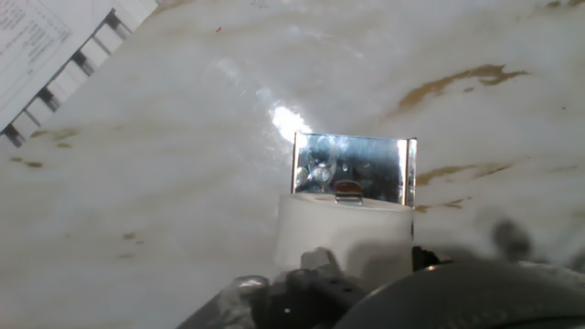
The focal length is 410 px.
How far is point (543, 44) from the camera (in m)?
0.352
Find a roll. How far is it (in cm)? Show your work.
Location: (362, 231)
Edge pixels: (278, 234), (410, 248)
Size in the image = √((410 − 278)² + (248 − 234)²) = 133 px
Physical size ≈ 8.1 cm
Distance = focal length × physical size ÷ size in the image = 410 × 8.1 ÷ 133 = 25.0 cm
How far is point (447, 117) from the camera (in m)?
0.352
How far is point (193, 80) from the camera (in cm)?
36.4
